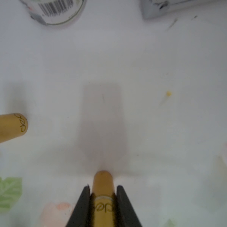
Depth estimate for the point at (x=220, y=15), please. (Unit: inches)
Approx. 4.3 in.
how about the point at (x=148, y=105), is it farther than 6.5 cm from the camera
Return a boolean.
True
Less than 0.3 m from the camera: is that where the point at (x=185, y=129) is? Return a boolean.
True
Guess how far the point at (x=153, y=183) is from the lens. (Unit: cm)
Approx. 11.8 cm.
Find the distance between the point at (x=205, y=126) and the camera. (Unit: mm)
Approx. 117 mm.
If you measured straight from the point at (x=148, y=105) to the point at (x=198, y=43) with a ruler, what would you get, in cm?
Approx. 6.0 cm.
